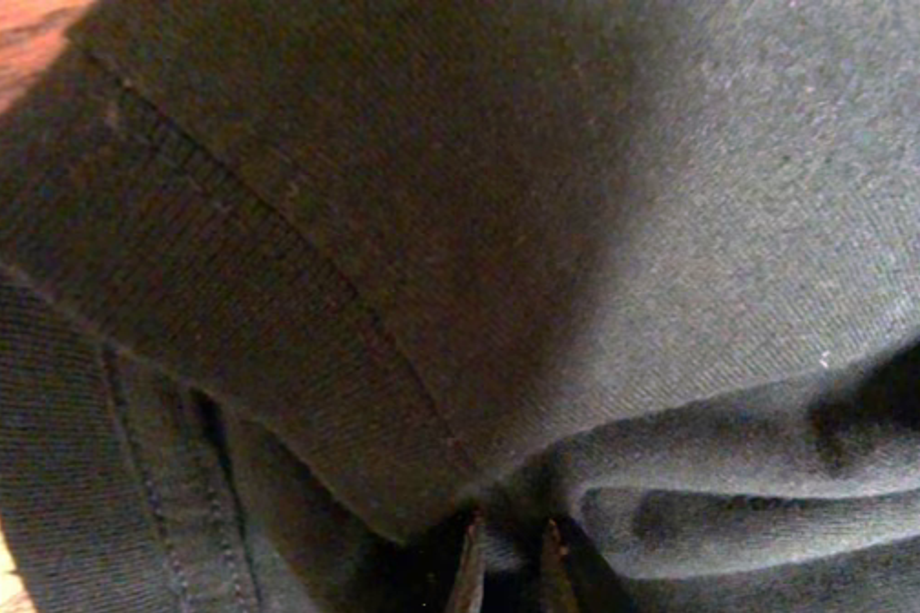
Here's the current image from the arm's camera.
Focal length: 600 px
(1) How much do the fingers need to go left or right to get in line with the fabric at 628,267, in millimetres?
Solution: 16 millimetres right.
